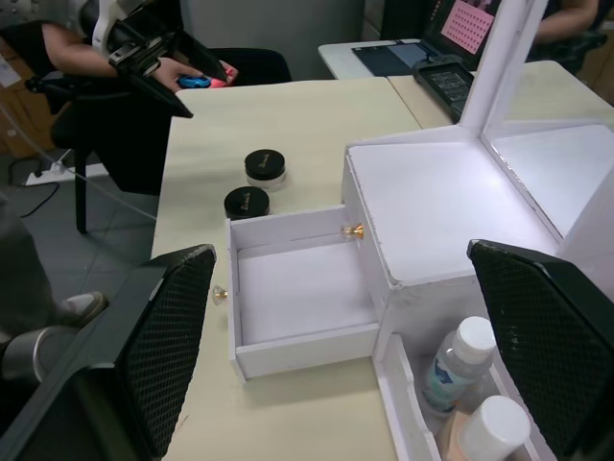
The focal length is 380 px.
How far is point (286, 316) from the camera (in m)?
0.357
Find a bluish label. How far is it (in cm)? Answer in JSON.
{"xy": [444, 388], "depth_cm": 25.4}
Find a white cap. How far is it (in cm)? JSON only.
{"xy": [474, 343], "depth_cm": 21.9}
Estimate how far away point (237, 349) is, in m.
0.287
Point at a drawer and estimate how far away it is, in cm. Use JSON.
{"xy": [301, 307], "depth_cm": 36.3}
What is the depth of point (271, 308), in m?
0.362
